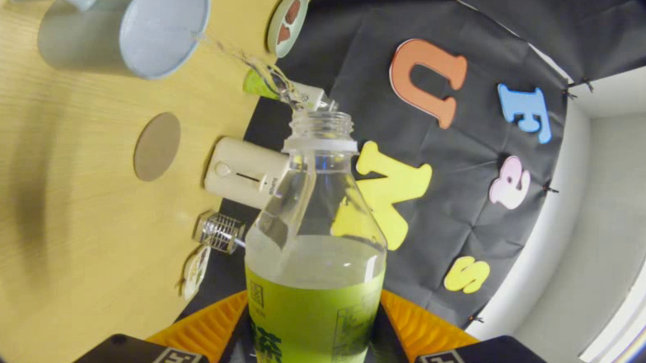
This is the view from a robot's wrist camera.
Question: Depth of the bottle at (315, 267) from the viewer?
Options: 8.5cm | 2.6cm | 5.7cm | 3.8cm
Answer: 8.5cm

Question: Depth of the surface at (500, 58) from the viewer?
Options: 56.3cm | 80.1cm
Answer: 80.1cm

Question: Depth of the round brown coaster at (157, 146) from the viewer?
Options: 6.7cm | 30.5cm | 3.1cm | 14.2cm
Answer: 30.5cm

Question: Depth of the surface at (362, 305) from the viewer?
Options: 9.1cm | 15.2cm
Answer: 9.1cm

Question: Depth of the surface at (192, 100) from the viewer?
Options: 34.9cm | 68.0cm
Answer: 34.9cm

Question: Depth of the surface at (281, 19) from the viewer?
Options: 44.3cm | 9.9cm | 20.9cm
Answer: 44.3cm

